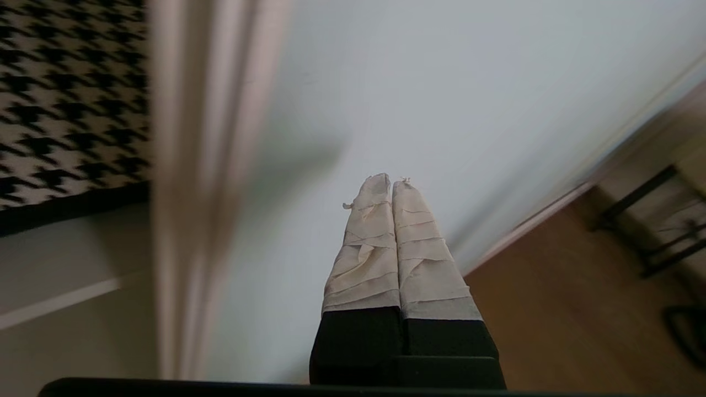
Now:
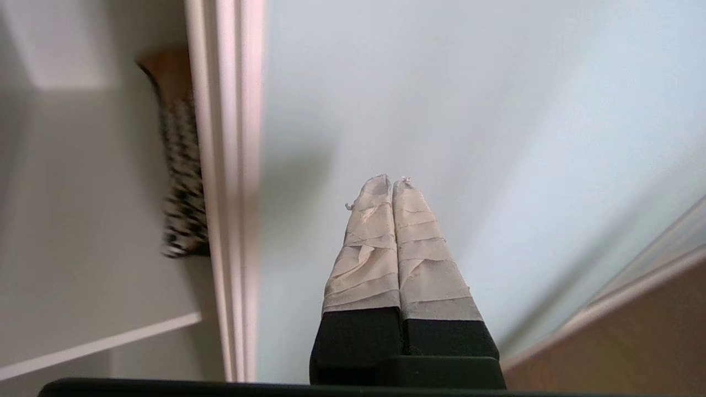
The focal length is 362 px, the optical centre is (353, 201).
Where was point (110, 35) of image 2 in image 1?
out of view
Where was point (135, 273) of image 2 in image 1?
out of view
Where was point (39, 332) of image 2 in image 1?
out of view
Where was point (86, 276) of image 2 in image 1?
out of view
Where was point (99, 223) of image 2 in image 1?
out of view
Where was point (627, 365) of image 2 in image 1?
[488, 311]
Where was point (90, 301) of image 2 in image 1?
out of view
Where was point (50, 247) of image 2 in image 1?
out of view
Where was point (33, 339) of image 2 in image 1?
out of view
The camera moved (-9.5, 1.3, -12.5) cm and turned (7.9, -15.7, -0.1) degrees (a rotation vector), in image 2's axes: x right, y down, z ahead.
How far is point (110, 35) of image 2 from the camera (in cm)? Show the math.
In image 1: out of view, so can't triangulate
Estimated depth ≈ 53.8 cm
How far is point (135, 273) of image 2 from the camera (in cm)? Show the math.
In image 1: out of view, so can't triangulate
Estimated depth ≈ 39.9 cm
